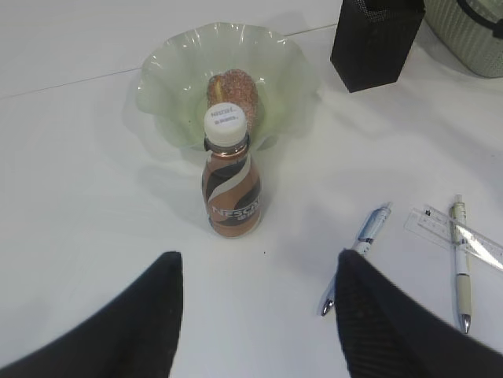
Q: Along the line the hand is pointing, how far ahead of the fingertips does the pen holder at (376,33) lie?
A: 37.7 centimetres.
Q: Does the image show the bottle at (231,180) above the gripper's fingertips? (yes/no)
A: Yes.
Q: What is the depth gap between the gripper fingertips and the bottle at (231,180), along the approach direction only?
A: 20.1 centimetres.
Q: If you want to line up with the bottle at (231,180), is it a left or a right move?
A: Left.
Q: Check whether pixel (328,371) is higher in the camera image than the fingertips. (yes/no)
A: No.
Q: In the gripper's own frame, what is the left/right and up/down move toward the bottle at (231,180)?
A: Left 2.1 centimetres and down 4.7 centimetres.
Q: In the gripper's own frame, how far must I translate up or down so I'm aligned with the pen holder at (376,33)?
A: Up 6.5 centimetres.
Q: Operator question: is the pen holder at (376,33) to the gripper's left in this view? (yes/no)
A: No.
